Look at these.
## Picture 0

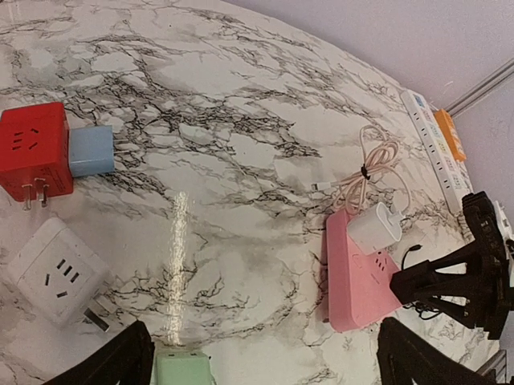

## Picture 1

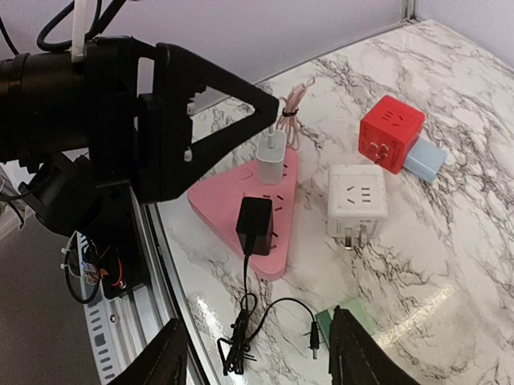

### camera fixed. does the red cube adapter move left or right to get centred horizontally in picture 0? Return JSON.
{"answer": "right"}

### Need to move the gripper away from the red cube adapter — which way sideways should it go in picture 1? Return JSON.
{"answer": "left"}

